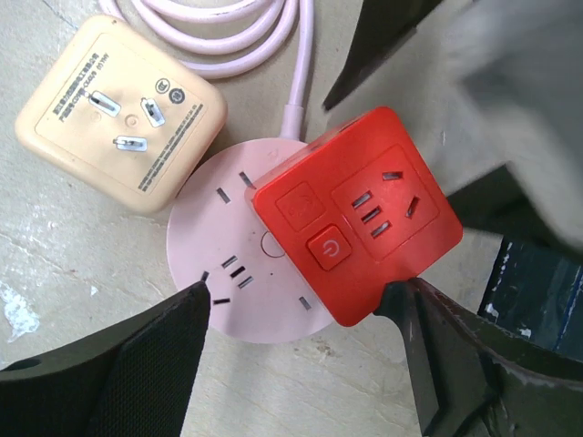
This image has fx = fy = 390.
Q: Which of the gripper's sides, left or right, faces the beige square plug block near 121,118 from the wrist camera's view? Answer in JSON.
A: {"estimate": "left"}
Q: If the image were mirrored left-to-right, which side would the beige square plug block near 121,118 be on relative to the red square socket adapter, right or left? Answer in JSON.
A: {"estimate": "right"}
